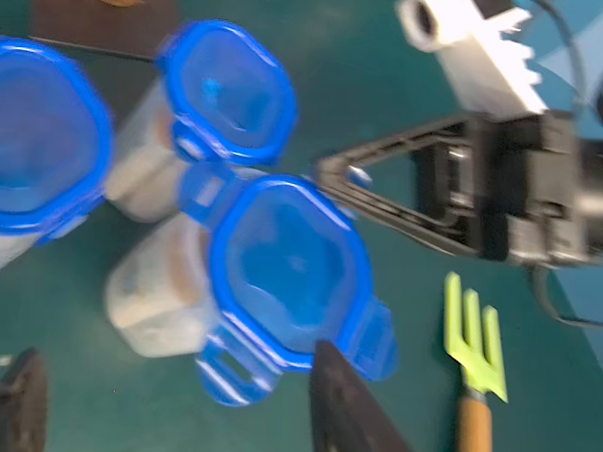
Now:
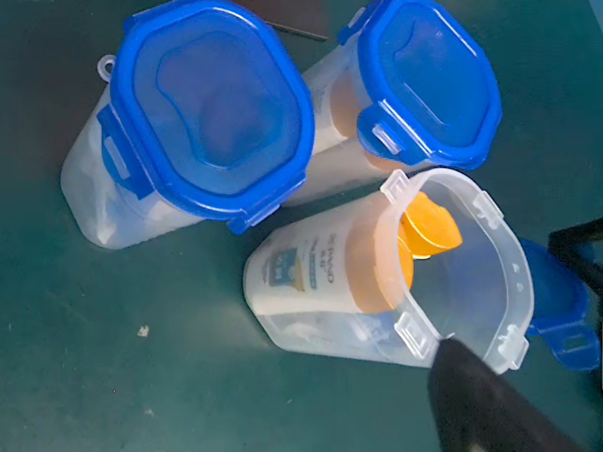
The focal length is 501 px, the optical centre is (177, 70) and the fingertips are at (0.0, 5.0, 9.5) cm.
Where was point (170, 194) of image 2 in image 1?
out of view
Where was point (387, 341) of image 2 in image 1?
[214, 330]
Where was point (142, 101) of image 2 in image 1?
out of view
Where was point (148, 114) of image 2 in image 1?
out of view
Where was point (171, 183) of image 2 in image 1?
out of view
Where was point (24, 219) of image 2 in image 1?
out of view
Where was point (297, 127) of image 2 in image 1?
[96, 146]
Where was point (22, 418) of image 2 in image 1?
out of view
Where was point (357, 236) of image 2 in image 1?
[177, 238]
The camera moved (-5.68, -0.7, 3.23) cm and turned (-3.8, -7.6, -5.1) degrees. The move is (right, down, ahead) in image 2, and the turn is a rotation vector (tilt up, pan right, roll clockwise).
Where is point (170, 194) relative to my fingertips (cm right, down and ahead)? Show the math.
Same point in image 1: out of view, so can't triangulate
Estimated depth: about 17.3 cm
Right of the camera: about -0.2 cm
Down from the camera: about 4.0 cm
Offset = (right, down, depth) - fingertips = (-0.2, 4.0, 17.3) - (0.0, 5.0, 9.5) = (-0.2, -1.0, 7.8) cm
Between the fingers? no
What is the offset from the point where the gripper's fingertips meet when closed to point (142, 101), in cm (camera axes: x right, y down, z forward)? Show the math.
Same point in image 1: out of view, so can't triangulate
Estimated depth: about 18.0 cm
Right of the camera = (x - centre x) * depth / focal length = (142 - 177) * 18.0 / 501 = -1.3 cm
Down from the camera = (y - centre y) * depth / focal length = (101 - 70) * 18.0 / 501 = 1.1 cm
Offset = (right, down, depth) - fingertips = (-1.3, 1.1, 18.0) - (0.0, 5.0, 9.5) = (-1.3, -3.9, 8.5) cm
Between the fingers? no
